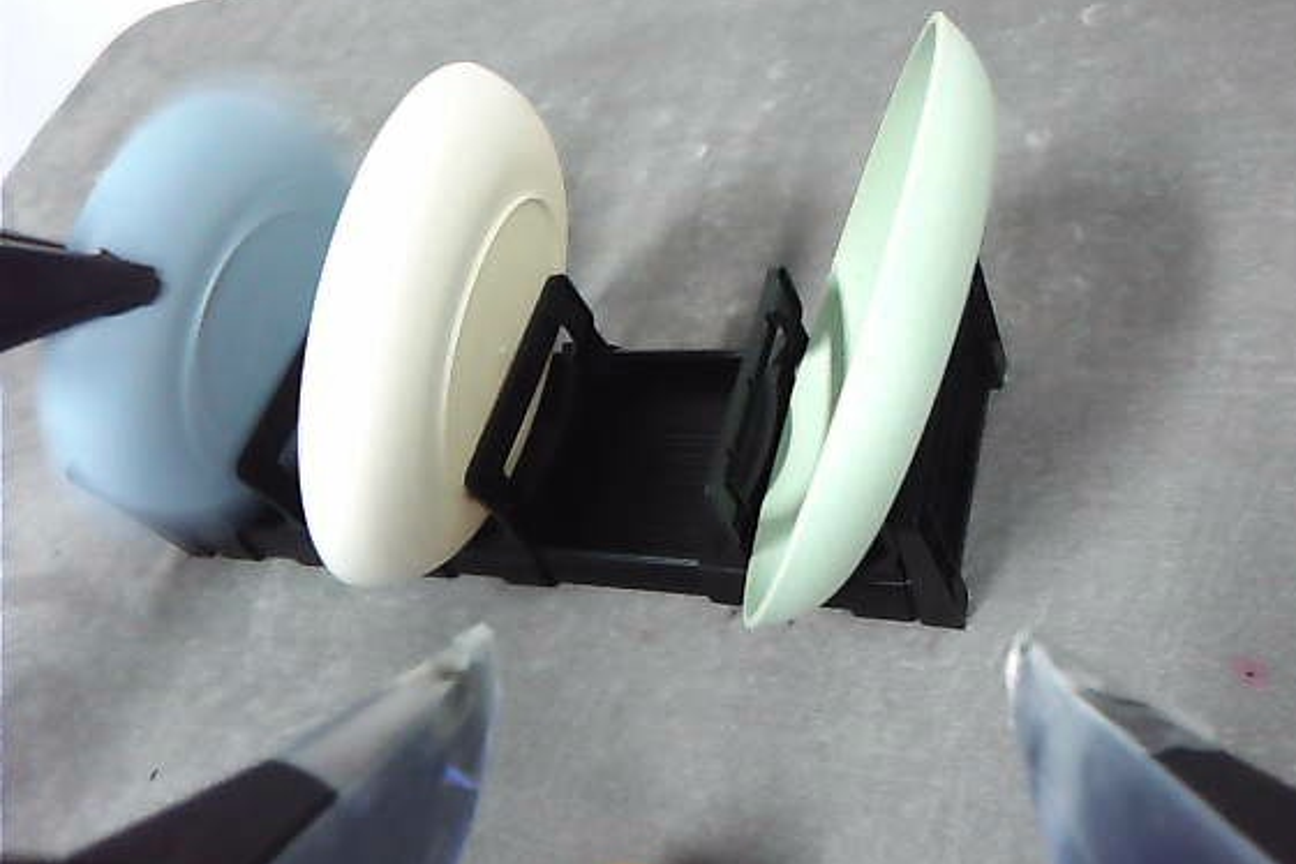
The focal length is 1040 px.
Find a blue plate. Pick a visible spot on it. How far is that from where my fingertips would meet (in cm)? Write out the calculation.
Where the fingertips would meet: pixel (756, 664), depth ~ 13.4 cm
Blue plate: pixel (222, 195), depth ~ 39.3 cm
Forward = object depth - fingertip depth = 39.3 - 13.4 = 25.9 cm
Right of the fingertips ~ -20.1 cm
Down from the fingertips ~ -12.7 cm
Straight-line distance = sqrt(forward**2 + right**2 + down**2) = sqrt(25.9**2 + (-20.1)**2 + (-12.7)**2) = 35.2 cm
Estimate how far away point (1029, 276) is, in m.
0.45
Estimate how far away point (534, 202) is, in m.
0.39
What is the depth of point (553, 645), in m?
0.43
